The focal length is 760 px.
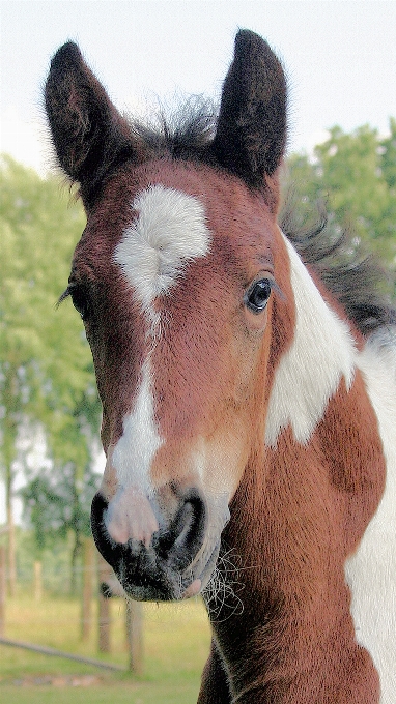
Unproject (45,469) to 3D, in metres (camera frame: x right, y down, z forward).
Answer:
(-4.82, 3.71, 24.03)

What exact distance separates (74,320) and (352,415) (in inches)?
713

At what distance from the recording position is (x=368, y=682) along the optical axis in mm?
2525

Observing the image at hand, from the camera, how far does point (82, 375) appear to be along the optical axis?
20484 mm

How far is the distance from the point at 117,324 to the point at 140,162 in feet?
2.25

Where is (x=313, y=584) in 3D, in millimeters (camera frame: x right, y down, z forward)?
(391, 787, 2574)

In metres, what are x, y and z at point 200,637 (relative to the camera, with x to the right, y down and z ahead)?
(0.06, 6.27, 16.72)

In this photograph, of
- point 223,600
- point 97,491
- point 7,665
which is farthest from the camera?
point 7,665

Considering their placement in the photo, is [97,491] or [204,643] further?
[204,643]

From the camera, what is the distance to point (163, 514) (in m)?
1.94

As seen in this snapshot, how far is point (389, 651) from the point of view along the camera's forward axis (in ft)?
8.50

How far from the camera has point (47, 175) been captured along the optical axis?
3.15m

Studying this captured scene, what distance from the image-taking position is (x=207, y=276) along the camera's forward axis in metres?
2.29

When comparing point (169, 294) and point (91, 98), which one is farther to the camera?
point (91, 98)

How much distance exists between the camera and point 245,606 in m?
2.56

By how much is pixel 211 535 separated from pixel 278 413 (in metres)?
0.63

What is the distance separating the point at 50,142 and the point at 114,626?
14438mm

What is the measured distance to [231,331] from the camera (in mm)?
2316

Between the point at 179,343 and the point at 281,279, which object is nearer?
the point at 179,343

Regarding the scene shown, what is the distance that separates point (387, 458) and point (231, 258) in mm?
1062

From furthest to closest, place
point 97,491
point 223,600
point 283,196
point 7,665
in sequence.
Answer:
point 7,665, point 283,196, point 223,600, point 97,491

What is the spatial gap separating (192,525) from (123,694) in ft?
38.0

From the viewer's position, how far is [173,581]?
197 cm
